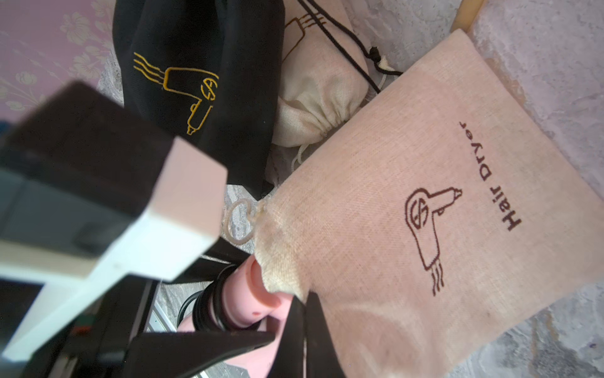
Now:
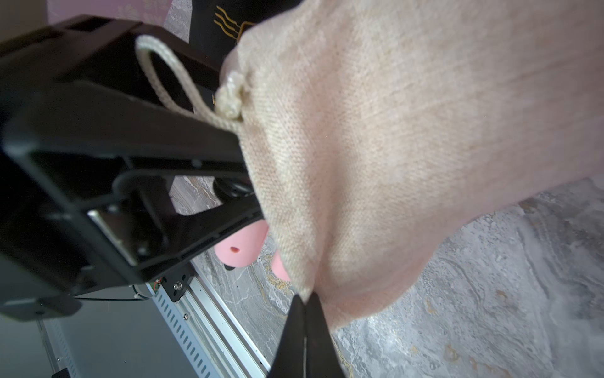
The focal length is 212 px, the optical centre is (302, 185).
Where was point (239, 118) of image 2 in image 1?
moved
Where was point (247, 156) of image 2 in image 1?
moved
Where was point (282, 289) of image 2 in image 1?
hidden
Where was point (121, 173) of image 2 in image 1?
moved
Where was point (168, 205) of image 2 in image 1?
moved
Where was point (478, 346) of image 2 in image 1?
out of view
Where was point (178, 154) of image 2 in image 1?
moved
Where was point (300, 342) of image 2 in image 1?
on the gripper
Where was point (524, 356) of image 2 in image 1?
out of view
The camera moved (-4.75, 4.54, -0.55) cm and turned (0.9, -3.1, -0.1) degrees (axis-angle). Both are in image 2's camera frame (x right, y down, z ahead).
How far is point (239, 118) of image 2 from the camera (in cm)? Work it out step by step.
In image 1: it moved, so can't triangulate
Depth ≈ 6.5 cm
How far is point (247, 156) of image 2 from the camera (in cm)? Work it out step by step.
In image 1: it moved, so can't triangulate
Depth ≈ 6.4 cm
